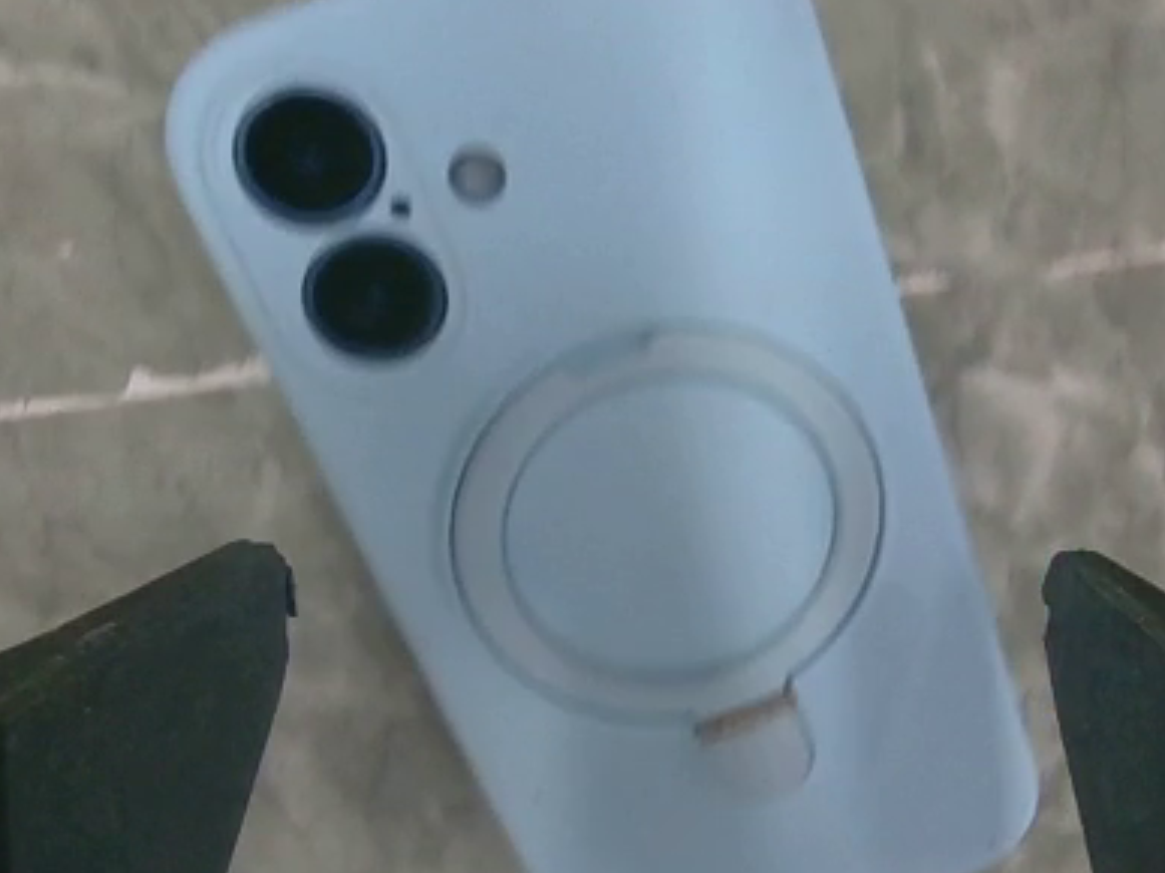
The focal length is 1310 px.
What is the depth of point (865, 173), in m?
0.170
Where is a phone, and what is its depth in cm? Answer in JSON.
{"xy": [519, 161], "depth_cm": 15.0}
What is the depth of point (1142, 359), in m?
0.187
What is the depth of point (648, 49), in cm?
14.8
